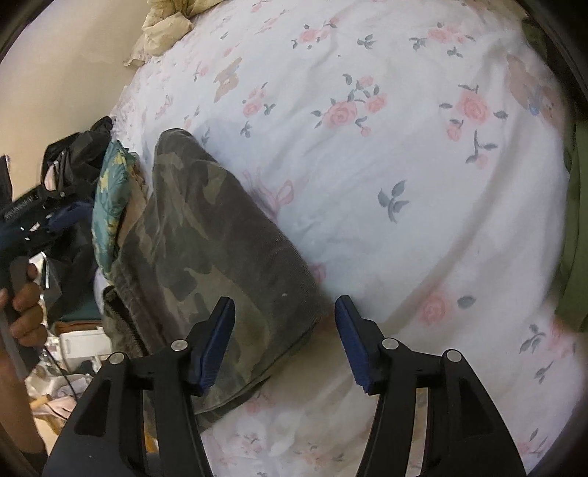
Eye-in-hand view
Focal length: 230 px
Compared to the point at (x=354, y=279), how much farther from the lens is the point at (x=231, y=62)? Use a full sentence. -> Along the viewing axis, the point at (x=231, y=62) lies beyond the point at (x=354, y=279) by 85 mm.
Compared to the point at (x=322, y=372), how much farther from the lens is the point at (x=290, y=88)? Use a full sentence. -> Along the viewing axis, the point at (x=290, y=88) lies beyond the point at (x=322, y=372) by 22 mm.
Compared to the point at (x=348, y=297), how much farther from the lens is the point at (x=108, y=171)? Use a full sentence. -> Along the viewing axis, the point at (x=108, y=171) lies beyond the point at (x=348, y=297) by 159 mm.
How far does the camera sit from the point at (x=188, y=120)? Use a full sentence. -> Seen from the camera, the point at (x=188, y=120) lies at a depth of 242 mm.
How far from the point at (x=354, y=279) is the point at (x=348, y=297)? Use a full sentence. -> The point at (x=354, y=279) lies at a distance from the point at (x=348, y=297) of about 14 mm.
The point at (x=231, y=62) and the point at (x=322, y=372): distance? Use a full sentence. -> Between the point at (x=231, y=62) and the point at (x=322, y=372), the distance is 325 mm.
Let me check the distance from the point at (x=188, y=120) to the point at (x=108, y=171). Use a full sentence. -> distance from the point at (x=188, y=120) to the point at (x=108, y=171) is roughly 165 mm
